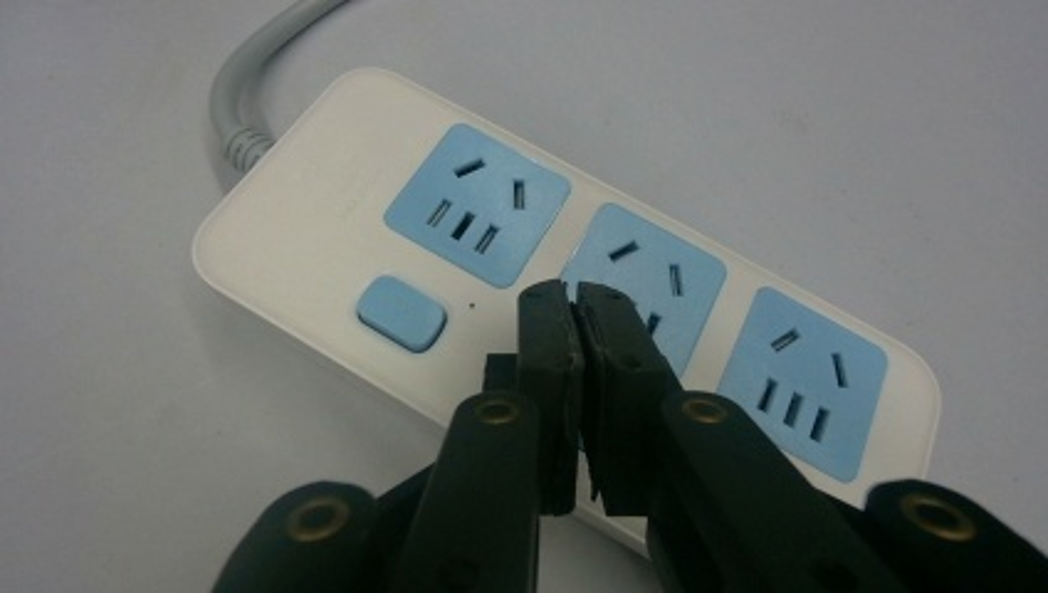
Is the blank blue switch less than 1.2 inches wide from edge to edge?
A: Yes
B: No
-> A
Hey, how would you shift the white power strip at pixel (495, 327) so it ends up where the blank blue switch at pixel (401, 312) is? Use the camera's left/right, up/down and forward/back. (in inches)
-> Left: 0.8 inches, up: 0.1 inches and back: 0.1 inches.
